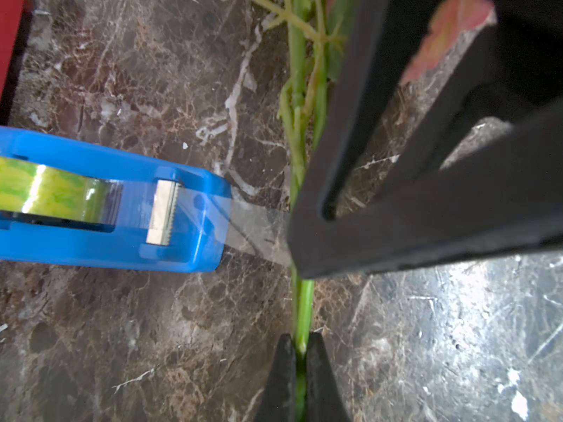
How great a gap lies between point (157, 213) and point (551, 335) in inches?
7.68

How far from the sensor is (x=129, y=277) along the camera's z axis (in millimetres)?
147

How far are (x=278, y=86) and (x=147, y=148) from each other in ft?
0.296

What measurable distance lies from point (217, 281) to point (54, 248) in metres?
0.071

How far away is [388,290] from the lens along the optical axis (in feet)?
0.403

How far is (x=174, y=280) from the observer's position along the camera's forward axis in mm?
142

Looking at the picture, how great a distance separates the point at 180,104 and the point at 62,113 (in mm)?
83

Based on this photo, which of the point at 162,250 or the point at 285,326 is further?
the point at 285,326

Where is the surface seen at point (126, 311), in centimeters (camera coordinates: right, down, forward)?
(-8.9, 5.4, 14.4)

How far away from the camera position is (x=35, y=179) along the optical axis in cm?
9.9

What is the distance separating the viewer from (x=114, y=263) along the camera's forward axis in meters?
0.114

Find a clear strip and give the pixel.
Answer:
[257,233]

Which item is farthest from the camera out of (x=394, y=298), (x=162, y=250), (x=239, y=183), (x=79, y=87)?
(x=79, y=87)

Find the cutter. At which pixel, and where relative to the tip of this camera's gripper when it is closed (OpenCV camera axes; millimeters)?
(163, 212), offset (-56, -50, 7)

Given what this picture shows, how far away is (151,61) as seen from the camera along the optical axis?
0.543 ft

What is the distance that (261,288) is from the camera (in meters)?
0.134

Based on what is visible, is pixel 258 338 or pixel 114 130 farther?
pixel 114 130

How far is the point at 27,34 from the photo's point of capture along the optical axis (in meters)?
0.184

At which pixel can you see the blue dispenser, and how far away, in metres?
(93, 205), 0.113 metres

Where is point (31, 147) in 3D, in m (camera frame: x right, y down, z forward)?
(-0.108, -0.026, 0.111)

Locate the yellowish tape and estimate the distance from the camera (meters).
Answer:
(39, 190), 0.099 meters
